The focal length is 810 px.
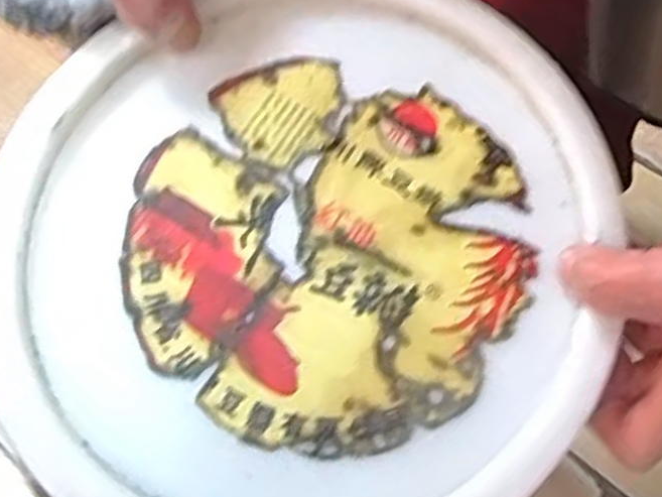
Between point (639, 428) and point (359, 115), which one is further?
point (359, 115)

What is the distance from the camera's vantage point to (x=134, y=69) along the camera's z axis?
343 mm

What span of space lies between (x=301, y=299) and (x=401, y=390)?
0.164 feet

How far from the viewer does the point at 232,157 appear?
1.091ft

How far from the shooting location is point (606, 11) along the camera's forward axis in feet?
1.470

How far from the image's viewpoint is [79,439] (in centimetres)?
30.4

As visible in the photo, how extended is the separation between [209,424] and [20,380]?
6.7 centimetres

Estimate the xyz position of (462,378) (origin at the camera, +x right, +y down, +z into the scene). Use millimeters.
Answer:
(50, 47, 307)

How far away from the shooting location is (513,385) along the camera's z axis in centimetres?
31.1

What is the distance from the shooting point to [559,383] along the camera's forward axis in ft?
0.984

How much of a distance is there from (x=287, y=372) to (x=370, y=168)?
8.5 cm

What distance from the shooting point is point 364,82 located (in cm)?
34.0

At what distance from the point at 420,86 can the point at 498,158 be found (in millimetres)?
46

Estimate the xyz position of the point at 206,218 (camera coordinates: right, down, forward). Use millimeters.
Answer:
(-47, -13, 326)

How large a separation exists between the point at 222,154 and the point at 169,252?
0.142ft

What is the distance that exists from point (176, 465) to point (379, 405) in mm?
71

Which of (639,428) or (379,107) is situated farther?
(379,107)

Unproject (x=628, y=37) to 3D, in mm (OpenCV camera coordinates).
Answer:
(176, -123, 449)

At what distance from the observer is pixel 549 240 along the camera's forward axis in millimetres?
320

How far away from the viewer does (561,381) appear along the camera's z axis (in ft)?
0.984
